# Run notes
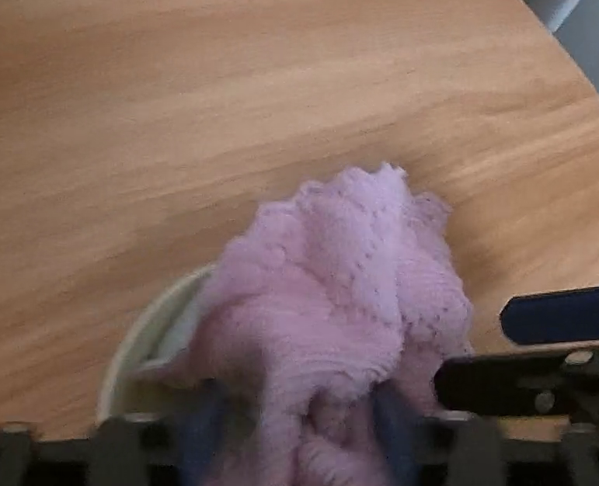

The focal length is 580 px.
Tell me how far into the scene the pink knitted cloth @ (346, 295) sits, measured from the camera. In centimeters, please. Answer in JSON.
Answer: {"result_cm": 15.2}
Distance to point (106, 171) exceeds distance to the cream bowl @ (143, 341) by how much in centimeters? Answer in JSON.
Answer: {"result_cm": 9.9}
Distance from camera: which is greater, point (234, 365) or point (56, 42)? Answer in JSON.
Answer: {"result": "point (56, 42)"}
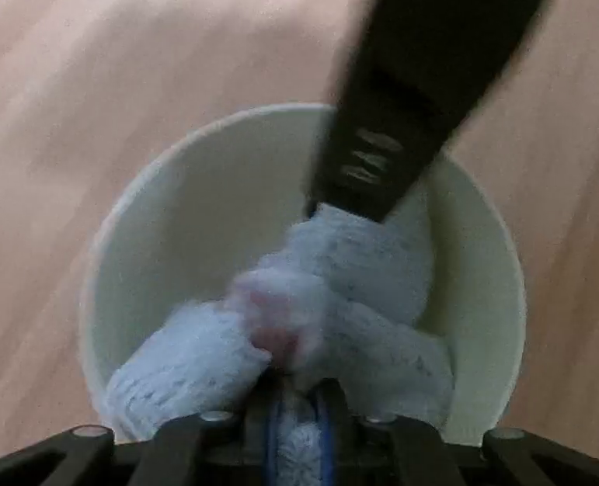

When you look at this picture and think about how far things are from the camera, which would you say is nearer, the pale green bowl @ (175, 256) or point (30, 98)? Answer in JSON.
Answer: {"result": "pale green bowl @ (175, 256)"}
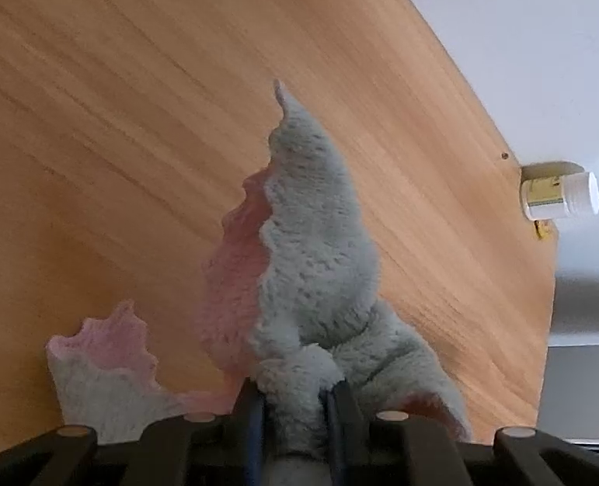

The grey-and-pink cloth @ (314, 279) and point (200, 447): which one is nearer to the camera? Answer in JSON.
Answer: {"result": "point (200, 447)"}
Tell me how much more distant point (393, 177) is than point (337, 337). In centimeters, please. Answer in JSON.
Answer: {"result_cm": 19.6}
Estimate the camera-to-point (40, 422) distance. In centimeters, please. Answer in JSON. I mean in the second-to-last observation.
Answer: {"result_cm": 20.2}
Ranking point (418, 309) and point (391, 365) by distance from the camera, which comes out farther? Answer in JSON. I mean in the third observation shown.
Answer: {"result": "point (418, 309)"}
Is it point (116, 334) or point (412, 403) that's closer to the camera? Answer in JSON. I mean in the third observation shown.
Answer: {"result": "point (412, 403)"}
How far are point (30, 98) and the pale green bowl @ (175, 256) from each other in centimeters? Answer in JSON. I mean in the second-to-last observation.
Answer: {"result_cm": 16.4}
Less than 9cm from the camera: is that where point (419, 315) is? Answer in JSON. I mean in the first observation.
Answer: {"result": false}
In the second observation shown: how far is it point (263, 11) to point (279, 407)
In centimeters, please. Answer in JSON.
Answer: {"result_cm": 19.9}
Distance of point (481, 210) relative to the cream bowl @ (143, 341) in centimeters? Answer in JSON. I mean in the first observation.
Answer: {"result_cm": 21.2}
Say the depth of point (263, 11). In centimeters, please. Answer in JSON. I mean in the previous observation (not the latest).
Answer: {"result_cm": 26.1}
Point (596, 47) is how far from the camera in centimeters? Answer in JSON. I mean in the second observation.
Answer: {"result_cm": 23.9}
